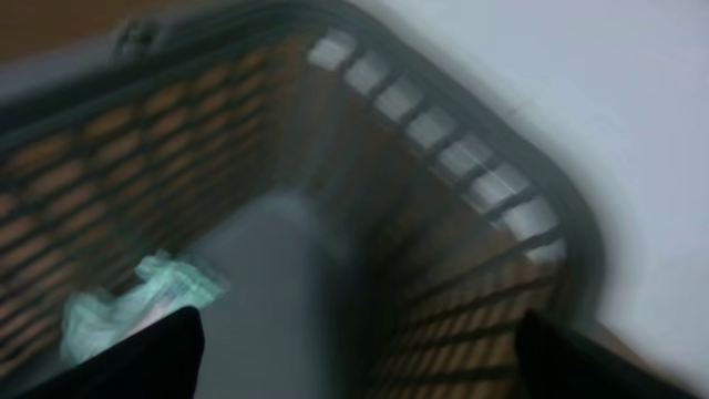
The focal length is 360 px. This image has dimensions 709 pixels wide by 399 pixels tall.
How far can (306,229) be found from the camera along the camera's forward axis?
1.371ft

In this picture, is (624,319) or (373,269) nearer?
(373,269)

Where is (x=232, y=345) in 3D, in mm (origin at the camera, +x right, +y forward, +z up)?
(-120, 344, -139)

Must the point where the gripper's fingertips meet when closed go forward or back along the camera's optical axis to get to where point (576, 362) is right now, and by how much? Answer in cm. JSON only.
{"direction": "back", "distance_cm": 2.5}

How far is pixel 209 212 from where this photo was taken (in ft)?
1.17

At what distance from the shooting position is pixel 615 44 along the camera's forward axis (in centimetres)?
37.9

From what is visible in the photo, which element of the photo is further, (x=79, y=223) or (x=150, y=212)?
(x=150, y=212)

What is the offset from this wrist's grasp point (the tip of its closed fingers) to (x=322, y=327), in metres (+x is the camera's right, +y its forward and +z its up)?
(-0.035, 0.276, -0.098)

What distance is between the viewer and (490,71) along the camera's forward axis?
0.49 metres

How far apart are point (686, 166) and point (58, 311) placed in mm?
632

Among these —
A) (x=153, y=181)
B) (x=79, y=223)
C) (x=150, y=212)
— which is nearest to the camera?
(x=79, y=223)

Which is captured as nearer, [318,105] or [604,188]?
[318,105]

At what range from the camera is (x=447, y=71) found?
27.8 centimetres

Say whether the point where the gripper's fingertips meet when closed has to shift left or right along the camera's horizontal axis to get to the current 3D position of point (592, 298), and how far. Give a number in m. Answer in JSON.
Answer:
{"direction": "right", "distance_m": 0.125}

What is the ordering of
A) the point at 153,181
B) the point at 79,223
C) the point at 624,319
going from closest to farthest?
the point at 79,223, the point at 153,181, the point at 624,319

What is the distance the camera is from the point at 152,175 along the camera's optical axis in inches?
10.27

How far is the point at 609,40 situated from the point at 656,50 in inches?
1.69

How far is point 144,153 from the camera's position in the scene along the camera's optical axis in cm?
24.0

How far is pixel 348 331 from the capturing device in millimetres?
374

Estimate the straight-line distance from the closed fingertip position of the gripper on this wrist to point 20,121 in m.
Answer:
0.19

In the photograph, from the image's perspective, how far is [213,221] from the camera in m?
0.37

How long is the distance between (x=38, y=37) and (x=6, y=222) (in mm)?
196

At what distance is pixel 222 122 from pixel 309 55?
0.292ft

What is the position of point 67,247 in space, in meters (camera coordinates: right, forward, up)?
(-0.205, 0.251, -0.033)

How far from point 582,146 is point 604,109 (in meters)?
0.06

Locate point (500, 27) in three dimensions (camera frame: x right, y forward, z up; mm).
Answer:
(179, 448, 217)

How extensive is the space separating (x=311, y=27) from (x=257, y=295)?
259 millimetres
